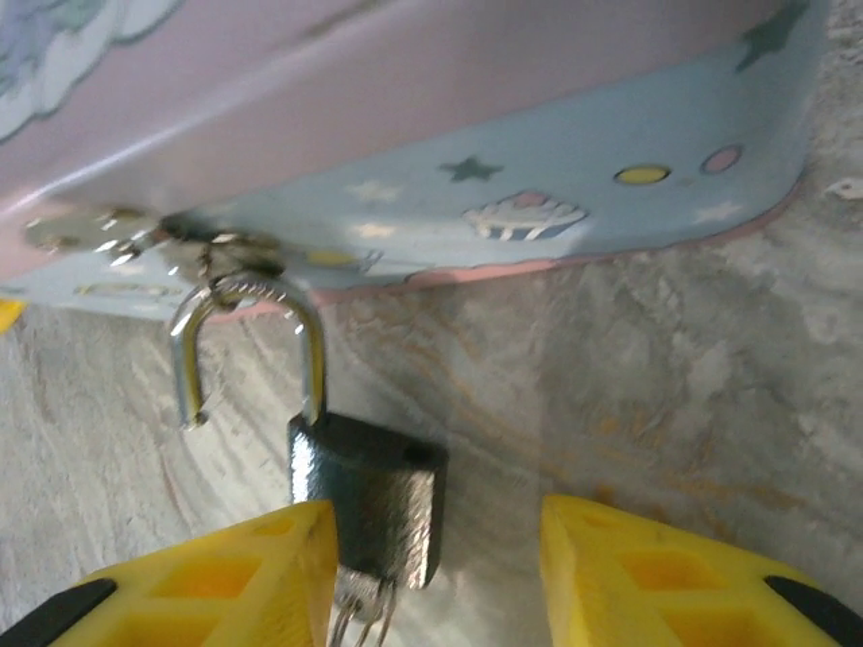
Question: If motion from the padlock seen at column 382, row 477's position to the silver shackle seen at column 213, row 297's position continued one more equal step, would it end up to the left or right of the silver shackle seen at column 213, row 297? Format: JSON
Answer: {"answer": "left"}

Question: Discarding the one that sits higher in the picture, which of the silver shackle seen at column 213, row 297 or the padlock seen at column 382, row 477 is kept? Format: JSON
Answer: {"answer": "the padlock"}

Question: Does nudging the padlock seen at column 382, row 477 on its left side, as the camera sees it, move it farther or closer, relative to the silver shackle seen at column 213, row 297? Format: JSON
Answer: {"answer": "farther"}

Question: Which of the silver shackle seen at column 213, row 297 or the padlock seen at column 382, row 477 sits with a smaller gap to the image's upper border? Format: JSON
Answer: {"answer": "the silver shackle"}

